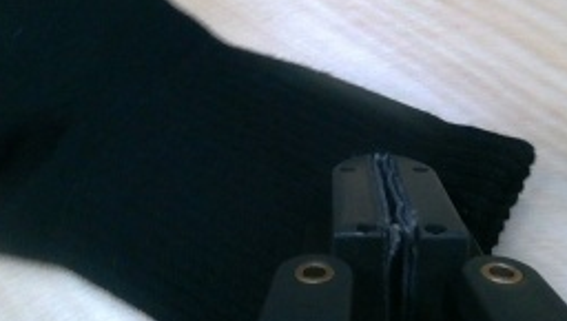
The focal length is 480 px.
Work out how far pixel [526, 315] is from the camera's viewpoint.
(A) 12 mm
(B) 57 mm
(C) 27 mm
B
Work out how far pixel [284, 140] is from the camera's viewpoint.
(A) 109 mm
(B) 405 mm
(C) 211 mm
A
Work out how far the ribbed cuff at [483, 178] is from the camera's viewpoint.
(A) 93 mm
(B) 18 mm
(C) 54 mm
(D) 31 mm
A
Work out how far pixel [501, 87] is from the camera's viewpoint.
(A) 42 mm
(B) 124 mm
(C) 72 mm
B
Work out how far pixel [399, 184] is from the camera's viewpoint.
(A) 32 mm
(B) 52 mm
(C) 86 mm
(D) 20 mm
C
Work out how far pixel [335, 18] is from the camera's viewpoint.
(A) 97 mm
(B) 144 mm
(C) 65 mm
(D) 214 mm
B
